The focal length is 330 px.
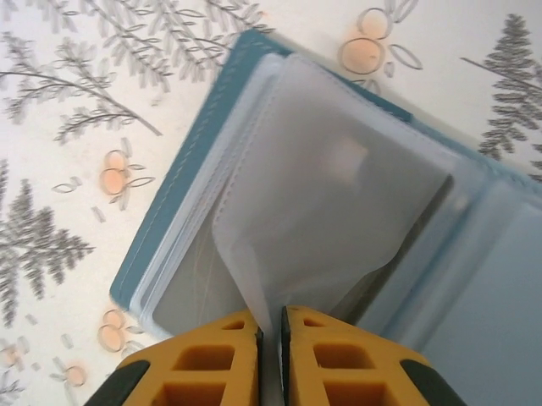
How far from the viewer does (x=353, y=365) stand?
7.2 centimetres

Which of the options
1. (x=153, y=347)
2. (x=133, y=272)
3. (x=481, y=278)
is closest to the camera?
(x=153, y=347)

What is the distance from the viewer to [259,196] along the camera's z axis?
103mm

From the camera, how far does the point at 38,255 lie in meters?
0.132

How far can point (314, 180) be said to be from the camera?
3.91 inches

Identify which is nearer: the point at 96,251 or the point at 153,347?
the point at 153,347

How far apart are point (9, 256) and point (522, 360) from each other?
0.603 feet

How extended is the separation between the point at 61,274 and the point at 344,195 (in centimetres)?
11.3

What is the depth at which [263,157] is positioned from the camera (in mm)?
103

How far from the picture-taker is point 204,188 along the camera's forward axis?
0.357 ft

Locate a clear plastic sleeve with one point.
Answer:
[338, 203]

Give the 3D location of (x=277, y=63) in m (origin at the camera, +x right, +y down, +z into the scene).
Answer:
(0.002, -0.043, 0.104)

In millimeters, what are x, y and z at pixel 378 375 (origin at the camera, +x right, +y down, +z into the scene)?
(19, 31, 59)

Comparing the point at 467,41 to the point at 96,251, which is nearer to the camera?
the point at 467,41

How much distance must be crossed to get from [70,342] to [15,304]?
3.0 centimetres

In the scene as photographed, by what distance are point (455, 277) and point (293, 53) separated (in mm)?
82

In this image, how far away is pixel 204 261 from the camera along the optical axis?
0.109 m

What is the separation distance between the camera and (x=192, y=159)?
112 millimetres
